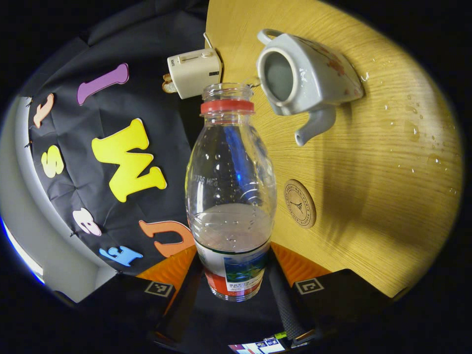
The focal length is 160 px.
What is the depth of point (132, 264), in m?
0.73
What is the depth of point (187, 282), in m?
0.08
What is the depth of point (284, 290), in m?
0.07
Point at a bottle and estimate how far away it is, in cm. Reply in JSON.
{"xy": [230, 180], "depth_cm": 8.2}
